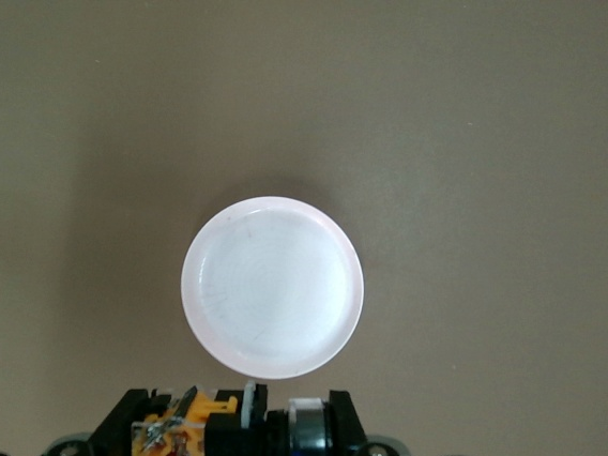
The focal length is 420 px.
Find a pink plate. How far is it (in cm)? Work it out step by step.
Pixel: (272, 286)
Opposite edges: (272, 196), (272, 379)
Size in the image = 379 - 196 = 183 px
Real size ≈ 18.8 cm
Distance = focal length × real size / size in the image = 420 × 18.8 / 183 = 43.1 cm
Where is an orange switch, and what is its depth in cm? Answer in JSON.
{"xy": [232, 450], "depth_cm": 13.1}
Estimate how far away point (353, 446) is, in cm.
11.8
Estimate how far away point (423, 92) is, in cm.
40.0
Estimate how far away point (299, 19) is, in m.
0.41
